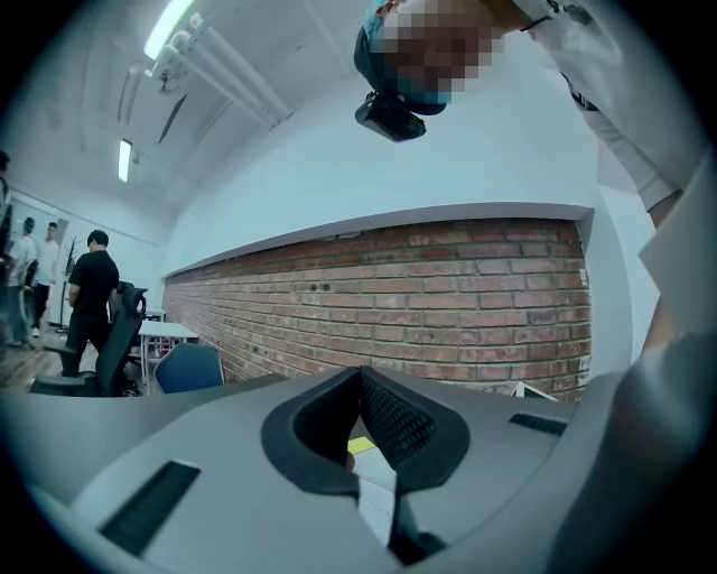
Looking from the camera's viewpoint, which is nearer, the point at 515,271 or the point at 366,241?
the point at 515,271

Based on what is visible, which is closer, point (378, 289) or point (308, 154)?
point (378, 289)

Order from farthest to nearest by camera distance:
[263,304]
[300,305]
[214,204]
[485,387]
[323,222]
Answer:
[214,204], [263,304], [300,305], [323,222], [485,387]

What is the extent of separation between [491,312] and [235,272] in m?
1.54

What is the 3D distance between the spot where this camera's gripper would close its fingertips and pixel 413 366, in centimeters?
53.3

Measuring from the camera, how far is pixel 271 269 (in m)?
0.94

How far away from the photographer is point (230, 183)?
1319 mm

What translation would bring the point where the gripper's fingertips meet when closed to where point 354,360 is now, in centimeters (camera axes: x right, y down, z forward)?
(-2.3, 24.9, 52.9)

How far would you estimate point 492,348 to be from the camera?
18.11 inches

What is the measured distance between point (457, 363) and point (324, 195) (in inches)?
33.36

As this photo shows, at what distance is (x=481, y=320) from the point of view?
0.49m

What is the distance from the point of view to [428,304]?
577 mm

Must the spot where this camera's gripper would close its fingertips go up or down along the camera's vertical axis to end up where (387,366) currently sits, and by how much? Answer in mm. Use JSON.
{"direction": "down", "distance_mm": 248}

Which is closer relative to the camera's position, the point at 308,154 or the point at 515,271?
the point at 515,271

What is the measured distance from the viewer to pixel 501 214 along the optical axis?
0.47m

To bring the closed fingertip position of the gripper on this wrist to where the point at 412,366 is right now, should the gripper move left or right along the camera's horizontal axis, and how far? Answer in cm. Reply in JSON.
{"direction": "right", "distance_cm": 18.5}

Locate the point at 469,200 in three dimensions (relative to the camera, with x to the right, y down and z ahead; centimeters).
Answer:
(35.6, -27.0, 45.2)

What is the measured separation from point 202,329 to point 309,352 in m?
1.41

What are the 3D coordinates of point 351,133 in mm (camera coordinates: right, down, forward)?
(-39, -817, 740)

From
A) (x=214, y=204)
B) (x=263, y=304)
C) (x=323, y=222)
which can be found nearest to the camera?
(x=323, y=222)

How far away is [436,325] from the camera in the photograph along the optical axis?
21.67 inches

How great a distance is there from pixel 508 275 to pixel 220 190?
2480 millimetres

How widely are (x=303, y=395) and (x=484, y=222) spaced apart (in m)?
0.76

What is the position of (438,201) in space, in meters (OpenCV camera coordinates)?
(0.262, -0.273, 0.492)

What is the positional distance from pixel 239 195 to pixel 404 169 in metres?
1.30

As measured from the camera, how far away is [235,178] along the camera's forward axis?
1.28m

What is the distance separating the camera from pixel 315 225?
677mm
